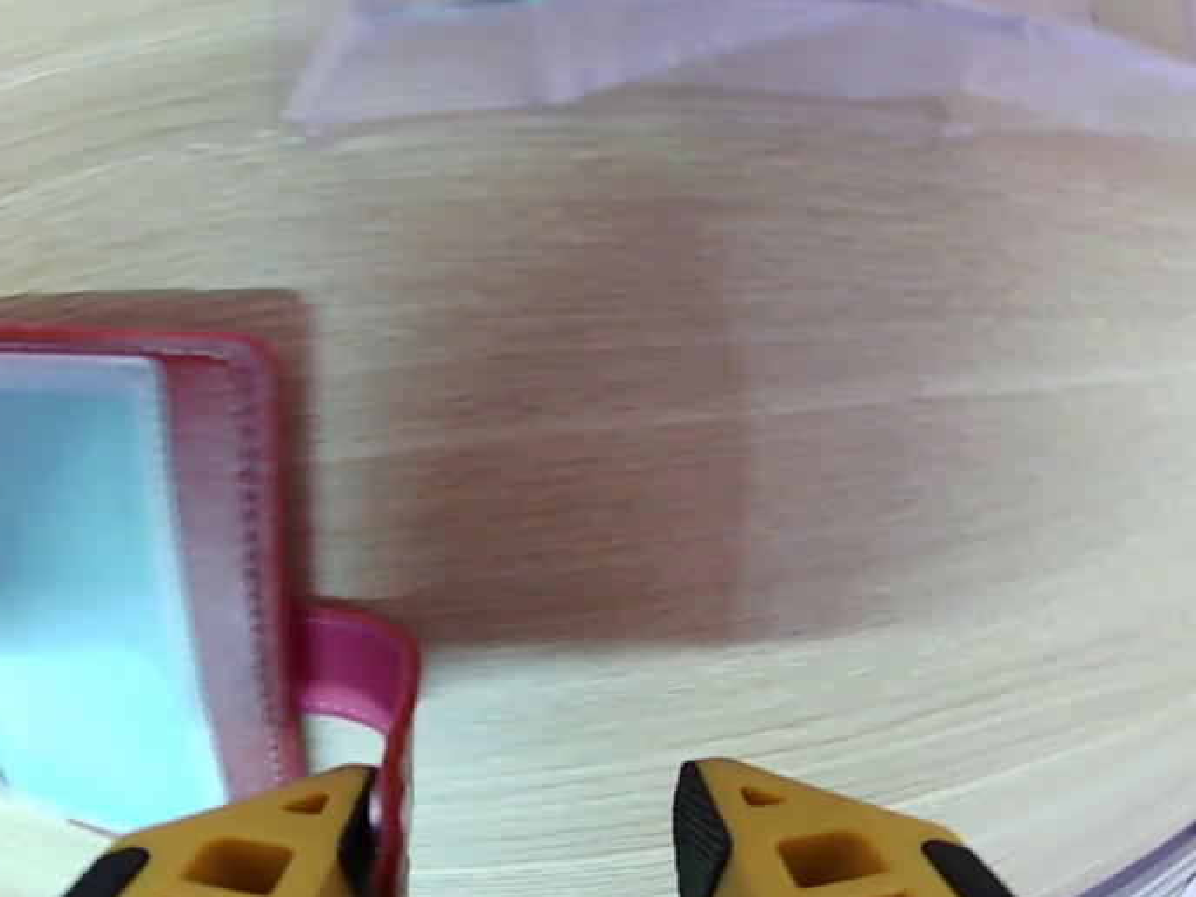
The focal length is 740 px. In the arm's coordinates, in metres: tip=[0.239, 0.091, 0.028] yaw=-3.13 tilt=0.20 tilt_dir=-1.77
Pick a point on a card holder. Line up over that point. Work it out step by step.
Card holder: at (49, 611)
Spot straight below the gripper: (533, 696)
Offset right in the image ~ -0.083 m
Offset up in the image ~ 0.015 m
Image right, in the arm's axes = (cos(yaw), sin(yaw)) = (cos(-3.13), sin(-3.13)) = (-1.000, -0.012)
Image up, in the arm's axes = (-sin(yaw), cos(yaw)) = (0.012, -1.000)
Move = offset right * image right + offset up * image up = -0.083 * (-1.000, -0.012) + 0.015 * (0.012, -1.000) = (0.083, -0.014) m
Goal = tip + move = (0.239, 0.091) + (0.083, -0.014) = (0.322, 0.077) m
Length of the move = sqrt(0.083**2 + (-0.014)**2) = 0.084 m
Already lined up (within 0.02 m)? 0.084 >= 0.02, so no
